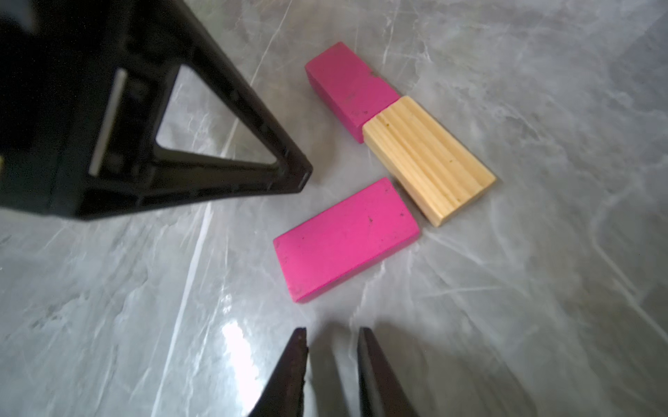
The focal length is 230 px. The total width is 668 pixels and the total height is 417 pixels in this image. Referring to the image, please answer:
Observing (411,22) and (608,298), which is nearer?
(608,298)

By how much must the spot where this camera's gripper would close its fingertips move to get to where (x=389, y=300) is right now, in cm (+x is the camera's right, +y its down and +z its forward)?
(2.5, -1.3, 0.8)

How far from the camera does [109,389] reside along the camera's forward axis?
4.51 inches

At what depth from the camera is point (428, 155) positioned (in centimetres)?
10.8

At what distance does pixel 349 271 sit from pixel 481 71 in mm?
132

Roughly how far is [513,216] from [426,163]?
0.044m

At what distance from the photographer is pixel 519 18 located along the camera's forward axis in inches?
5.66

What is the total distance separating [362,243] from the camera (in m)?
0.099

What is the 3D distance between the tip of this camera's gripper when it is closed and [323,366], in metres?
0.013

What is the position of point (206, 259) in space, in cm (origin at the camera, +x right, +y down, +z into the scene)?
(-6.9, 2.6, 12.9)

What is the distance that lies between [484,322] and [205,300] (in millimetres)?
129

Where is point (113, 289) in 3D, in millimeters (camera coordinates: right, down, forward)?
(-126, 44, 135)

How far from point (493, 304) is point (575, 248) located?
40mm

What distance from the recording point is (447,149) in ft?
0.351

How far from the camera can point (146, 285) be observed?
0.430 ft

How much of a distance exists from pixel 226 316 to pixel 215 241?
3.9cm

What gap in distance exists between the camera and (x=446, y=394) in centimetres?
8.8

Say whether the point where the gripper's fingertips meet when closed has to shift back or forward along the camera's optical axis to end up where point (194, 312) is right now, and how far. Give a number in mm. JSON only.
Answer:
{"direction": "forward", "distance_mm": 24}

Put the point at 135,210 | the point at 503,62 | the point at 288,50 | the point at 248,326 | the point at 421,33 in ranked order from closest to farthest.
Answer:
the point at 135,210, the point at 248,326, the point at 503,62, the point at 421,33, the point at 288,50

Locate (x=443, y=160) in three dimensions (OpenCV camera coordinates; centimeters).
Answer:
(5.0, -2.0, 10.6)

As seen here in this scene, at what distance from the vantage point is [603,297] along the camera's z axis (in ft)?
0.290

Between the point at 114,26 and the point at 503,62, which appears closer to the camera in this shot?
the point at 114,26

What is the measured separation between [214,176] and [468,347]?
0.386 feet

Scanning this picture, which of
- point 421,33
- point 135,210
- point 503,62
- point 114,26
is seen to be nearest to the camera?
point 114,26

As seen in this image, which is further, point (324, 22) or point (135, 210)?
point (324, 22)

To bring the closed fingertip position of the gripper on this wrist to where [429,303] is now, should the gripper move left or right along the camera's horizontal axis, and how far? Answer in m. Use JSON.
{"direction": "right", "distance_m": 0.041}

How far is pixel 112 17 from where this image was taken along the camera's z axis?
50 mm
